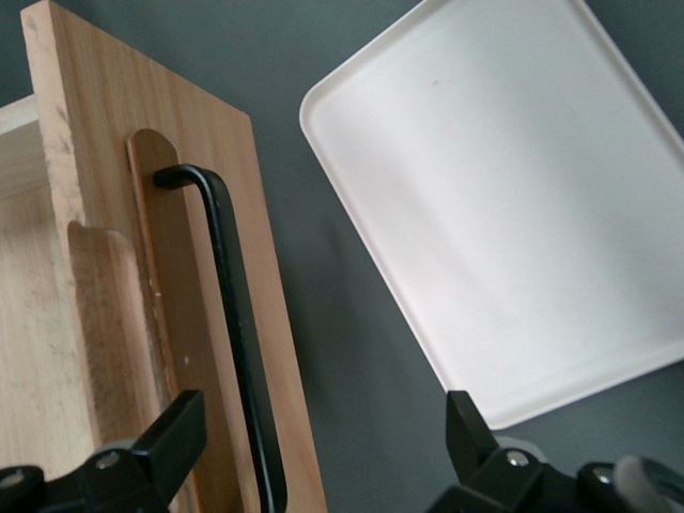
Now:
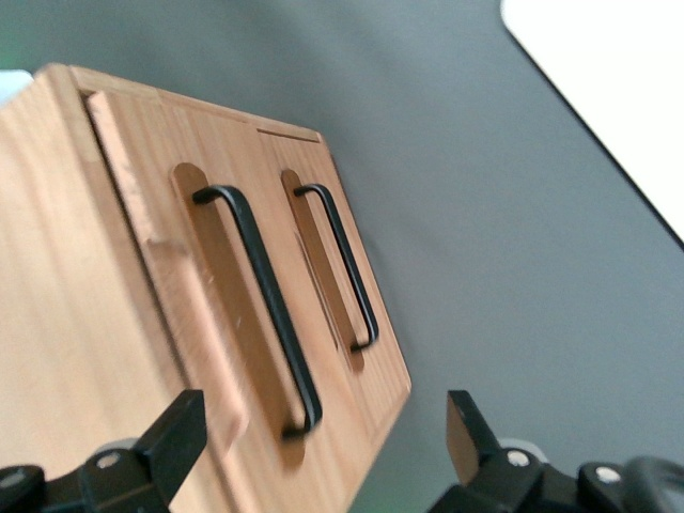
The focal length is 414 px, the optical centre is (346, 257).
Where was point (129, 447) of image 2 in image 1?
on the gripper
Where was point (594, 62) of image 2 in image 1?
[374, 175]
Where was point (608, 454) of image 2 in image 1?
out of view
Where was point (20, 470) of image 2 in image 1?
on the gripper
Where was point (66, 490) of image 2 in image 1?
on the gripper
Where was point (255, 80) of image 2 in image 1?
hidden
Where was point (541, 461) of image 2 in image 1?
on the gripper
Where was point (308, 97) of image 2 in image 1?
hidden
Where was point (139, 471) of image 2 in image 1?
on the gripper
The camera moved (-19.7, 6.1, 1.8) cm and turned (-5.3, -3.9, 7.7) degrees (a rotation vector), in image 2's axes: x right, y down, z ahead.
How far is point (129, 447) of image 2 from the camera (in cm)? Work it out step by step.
Match in image 1: it moves with the camera, so can't triangulate
Depth ≈ 10.8 cm
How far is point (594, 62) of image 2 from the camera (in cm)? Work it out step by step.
Match in image 1: (374, 175)
Lens distortion: small
Corrected for the turn = (374, 175) rotated by (5.3, 3.9, -7.7) degrees = (389, 129)
Disparity in x = 389 − 594 = -205 px
Pixels from centre = 389 − 346 = 43 px
Depth = (focal length × move right − pixels from centre × move ahead) / disparity = (414 × (-19.7) − 43 × 1.8) / (-205) = (-8155.8 − 77.4) / (-205) = -8233.2 / (-205) = 40.2 cm
